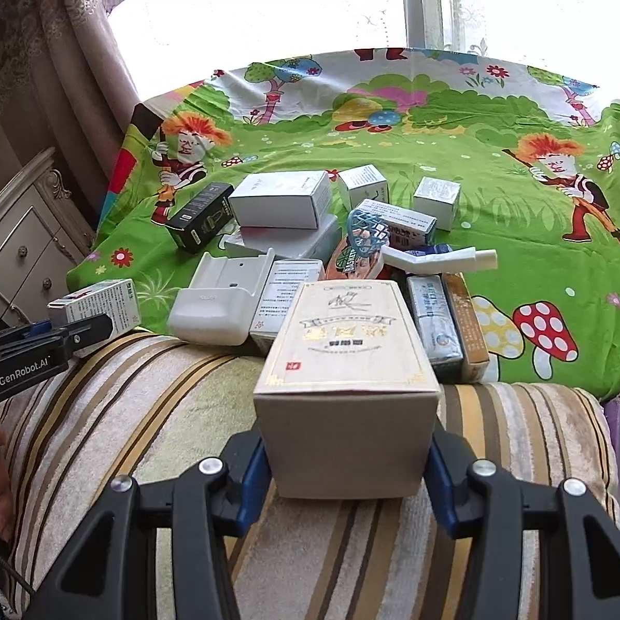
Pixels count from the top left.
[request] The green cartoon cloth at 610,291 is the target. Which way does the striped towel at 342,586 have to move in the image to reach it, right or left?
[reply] right
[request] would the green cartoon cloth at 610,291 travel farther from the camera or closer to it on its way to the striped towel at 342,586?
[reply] closer
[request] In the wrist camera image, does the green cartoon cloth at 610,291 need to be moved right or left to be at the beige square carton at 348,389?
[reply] left
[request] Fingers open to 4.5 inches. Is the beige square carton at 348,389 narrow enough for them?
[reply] yes
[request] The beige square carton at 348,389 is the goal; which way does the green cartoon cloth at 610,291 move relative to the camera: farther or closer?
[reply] closer
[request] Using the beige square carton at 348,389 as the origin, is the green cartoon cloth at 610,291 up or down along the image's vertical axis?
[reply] up
